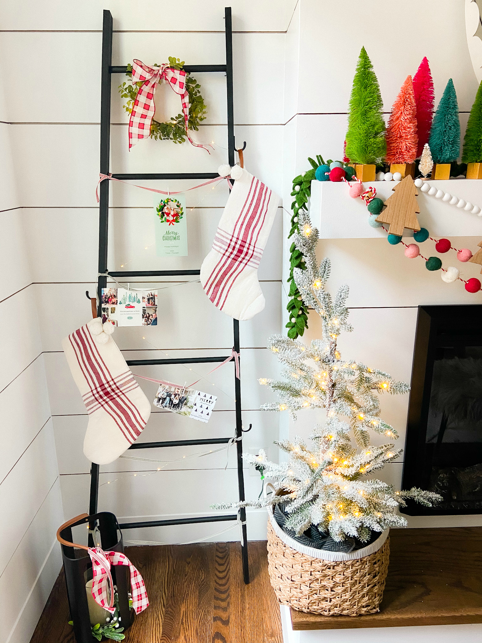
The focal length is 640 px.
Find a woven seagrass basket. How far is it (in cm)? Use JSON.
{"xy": [327, 575], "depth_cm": 179.9}
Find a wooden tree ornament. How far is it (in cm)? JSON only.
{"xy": [401, 208], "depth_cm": 169.8}
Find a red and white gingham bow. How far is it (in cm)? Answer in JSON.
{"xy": [148, 98], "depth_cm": 194.7}
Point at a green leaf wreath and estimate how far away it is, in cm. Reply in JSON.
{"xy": [175, 121], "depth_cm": 199.0}
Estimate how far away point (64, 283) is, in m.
2.191
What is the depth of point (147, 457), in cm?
235.6
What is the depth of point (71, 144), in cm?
206.7
